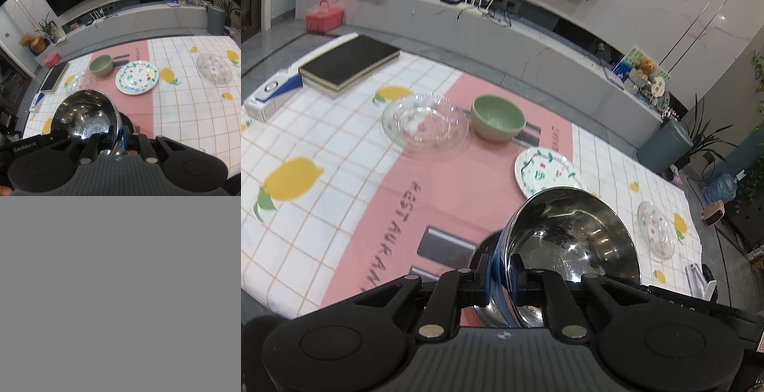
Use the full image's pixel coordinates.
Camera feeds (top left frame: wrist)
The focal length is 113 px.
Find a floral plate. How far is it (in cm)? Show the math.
Position in the image: (137, 77)
Opposite edges: (115, 85), (158, 70)
Size in the image = sqrt((158 - 115)^2 + (85 - 70)^2) = 46 px
Real size: about 15.0 cm
Depth = focal length * real size / size in the image = 113 * 15.0 / 46 = 36.8 cm
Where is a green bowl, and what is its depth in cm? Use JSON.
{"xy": [101, 64], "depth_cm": 44.6}
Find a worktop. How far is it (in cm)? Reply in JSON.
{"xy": [188, 113], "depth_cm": 25.8}
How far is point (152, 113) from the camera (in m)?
0.298
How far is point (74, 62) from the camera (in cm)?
61.1
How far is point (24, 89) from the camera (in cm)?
187.3
